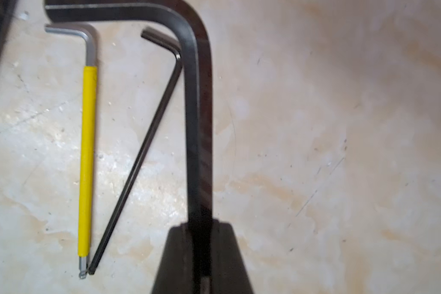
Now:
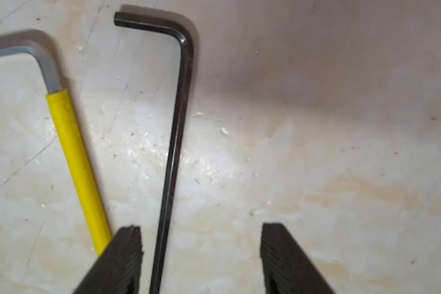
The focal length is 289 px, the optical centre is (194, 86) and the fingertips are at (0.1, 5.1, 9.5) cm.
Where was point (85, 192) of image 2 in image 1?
[87, 138]
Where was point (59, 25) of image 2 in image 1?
[105, 26]
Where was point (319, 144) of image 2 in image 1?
[245, 147]
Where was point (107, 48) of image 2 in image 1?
[131, 49]
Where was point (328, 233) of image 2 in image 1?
[240, 212]
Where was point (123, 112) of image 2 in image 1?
[128, 92]
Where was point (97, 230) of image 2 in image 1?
[85, 169]
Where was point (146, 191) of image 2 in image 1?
[127, 149]
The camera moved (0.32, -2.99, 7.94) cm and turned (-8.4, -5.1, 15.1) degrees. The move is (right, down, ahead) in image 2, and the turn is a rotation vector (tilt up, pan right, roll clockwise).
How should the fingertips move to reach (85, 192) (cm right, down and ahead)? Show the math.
Same point in image 1: (87, 138)
Lens distortion: small
Without the rotation = (87, 138) rotated by (8.4, 5.1, -15.1) degrees = (128, 116)
Parallax in y = 116 - 192 = -76 px
Pixels from centre = 116 - 86 = 30 px
Depth = (focal length * move down - pixels from centre * move ahead) / parallax = (289 * (-2.99) - 30 * 7.94) / (-76) = (-864.11 - 238.2) / (-76) = -1102.31 / (-76) = 14.5 cm
Right of the camera: about -5.5 cm
Down from the camera: about 5.0 cm
Offset = (right, down, depth) - fingertips = (-5.5, 5.0, 14.5) - (0.1, 5.1, 9.5) = (-5.6, -0.1, 5.0) cm
Would closing now pinch that exact spot? no
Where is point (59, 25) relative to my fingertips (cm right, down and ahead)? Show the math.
Same point in image 1: (105, 26)
Lens distortion: small
Without the rotation = (105, 26) rotated by (8.4, 5.1, -15.1) degrees = (111, 5)
Parallax in x = 111 - 59 = 52 px
Pixels from centre = 111 - 194 = -83 px
Depth = (focal length * move right - pixels from centre * move ahead) / parallax = (289 * 0.32 - (-83) * 7.94) / 52 = (92.48 - (-659.02)) / 52 = 751.5 / 52 = 14.5 cm
Right of the camera: about -6.8 cm
Down from the camera: about -2.8 cm
Offset = (right, down, depth) - fingertips = (-6.8, -2.8, 14.5) - (0.1, 5.1, 9.5) = (-6.9, -7.9, 5.0) cm
Would closing now pinch that exact spot? no
